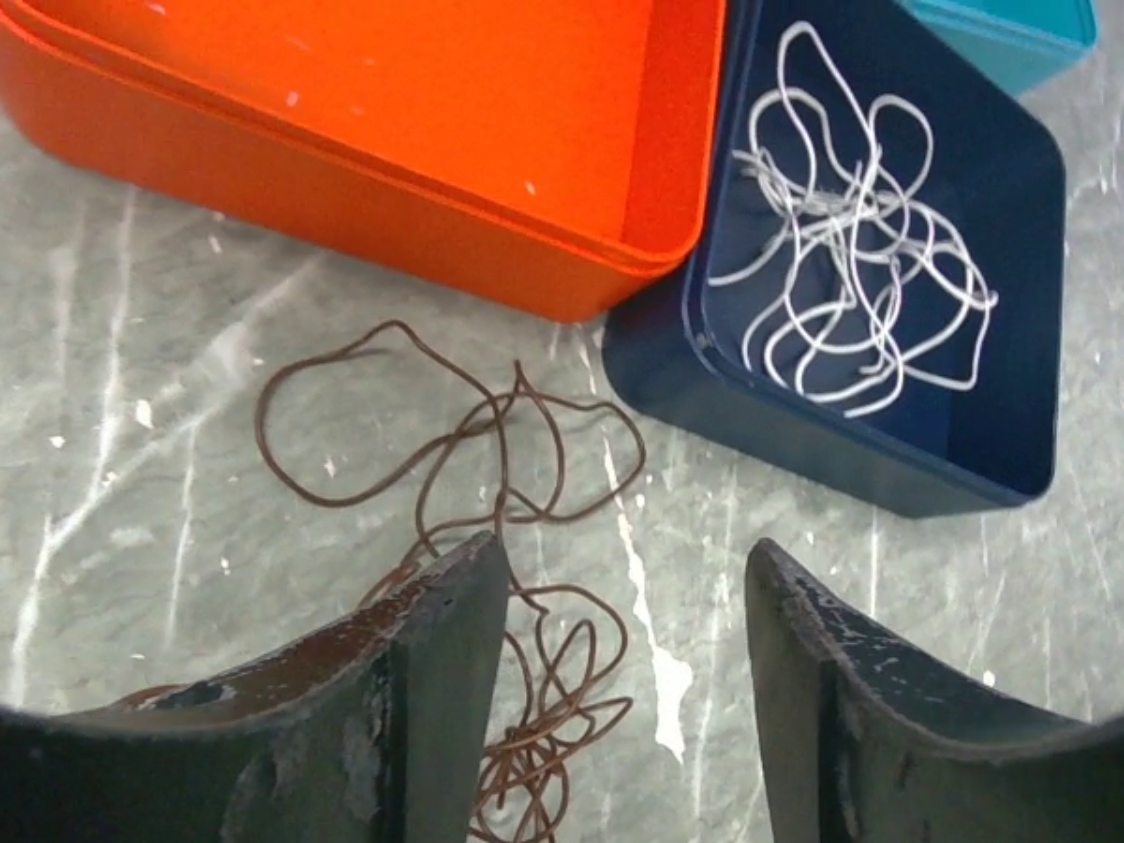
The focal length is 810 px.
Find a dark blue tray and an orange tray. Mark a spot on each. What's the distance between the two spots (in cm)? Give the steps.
Dark blue tray: pixel (673, 336), depth ≈ 25.2 cm
Orange tray: pixel (469, 139), depth ≈ 27.4 cm
Gap in the image plane ≈ 9.9 cm
Depth gap = 27.4 - 25.2 = 2.2 cm
Distance = √(gap in the image plane² + depth gap²) = √(9.9² + 2.2²) = 10.1 cm
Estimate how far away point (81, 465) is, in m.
0.204
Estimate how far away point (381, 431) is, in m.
0.245
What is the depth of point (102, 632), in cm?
20.0
